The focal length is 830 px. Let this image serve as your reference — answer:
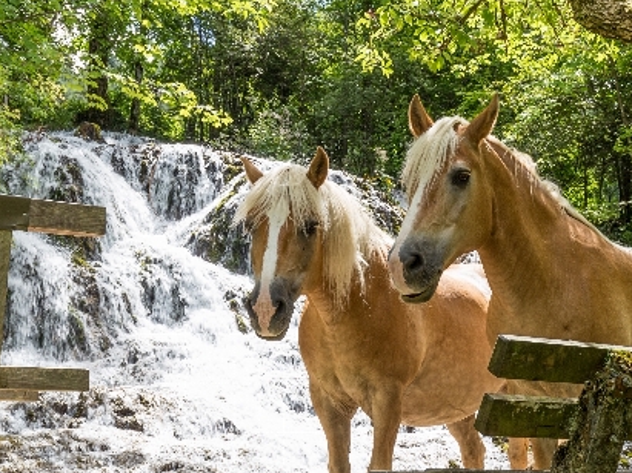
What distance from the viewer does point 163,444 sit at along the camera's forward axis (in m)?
10.5

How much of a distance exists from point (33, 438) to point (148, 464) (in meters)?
1.49

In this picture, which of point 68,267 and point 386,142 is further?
point 386,142

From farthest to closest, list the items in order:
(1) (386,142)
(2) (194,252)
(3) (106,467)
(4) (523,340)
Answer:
(1) (386,142), (2) (194,252), (3) (106,467), (4) (523,340)

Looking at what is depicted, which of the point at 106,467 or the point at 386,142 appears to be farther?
the point at 386,142

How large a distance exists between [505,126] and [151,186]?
8396mm

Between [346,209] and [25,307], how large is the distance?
9145 millimetres

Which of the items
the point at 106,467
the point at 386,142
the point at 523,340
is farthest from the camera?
the point at 386,142

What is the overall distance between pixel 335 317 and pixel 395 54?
2270 cm

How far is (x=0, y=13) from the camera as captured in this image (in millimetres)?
13587

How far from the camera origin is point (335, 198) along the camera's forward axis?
5.28 metres

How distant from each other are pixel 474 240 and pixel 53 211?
6.98 feet

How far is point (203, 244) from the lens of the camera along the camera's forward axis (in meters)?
15.7

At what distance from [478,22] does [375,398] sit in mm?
3192

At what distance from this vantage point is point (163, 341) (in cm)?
1303

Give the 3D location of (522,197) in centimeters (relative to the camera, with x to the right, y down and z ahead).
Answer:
(113, -21, 447)

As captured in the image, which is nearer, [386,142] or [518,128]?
[518,128]

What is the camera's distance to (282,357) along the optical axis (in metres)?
13.2

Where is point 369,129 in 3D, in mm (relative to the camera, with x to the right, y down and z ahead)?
(1702, -3173, 25543)

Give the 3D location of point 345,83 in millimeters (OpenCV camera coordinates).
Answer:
(957, -4450, 25244)

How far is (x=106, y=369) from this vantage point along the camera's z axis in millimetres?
12423

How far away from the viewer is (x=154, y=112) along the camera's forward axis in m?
28.5

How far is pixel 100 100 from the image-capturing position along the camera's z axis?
16015 mm
